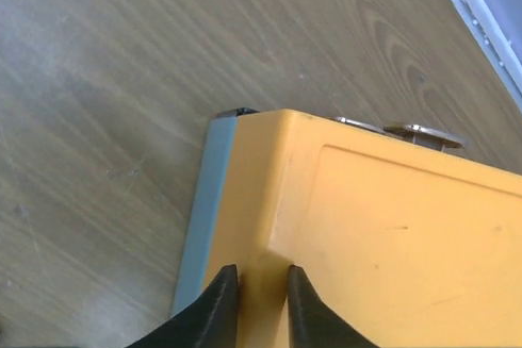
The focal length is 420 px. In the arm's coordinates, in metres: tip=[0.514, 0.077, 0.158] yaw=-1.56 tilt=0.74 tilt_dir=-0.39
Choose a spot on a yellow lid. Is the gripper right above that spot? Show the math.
Yellow lid: at (416, 239)
Spot straight below the gripper: (262, 275)
Error right in the picture ≈ 0.061 m
Error up in the picture ≈ 0.008 m
Picture right, in the arm's axes = (cos(yaw), sin(yaw)) = (cos(-1.56), sin(-1.56)) = (0.011, -1.000)
Picture up, in the arm's axes = (-sin(yaw), cos(yaw)) = (1.000, 0.011)
Move = error right · picture right + error up · picture up = 0.061 · (0.011, -1.000) + 0.008 · (1.000, 0.011) = (0.009, -0.061) m
Goal = tip + move = (0.514, 0.077) + (0.009, -0.061) = (0.523, 0.016) m
Length of the move = √(0.009² + (-0.061)²) = 0.062 m
Lined up (within 0.02 m)? 0.062 ≥ 0.02, so no
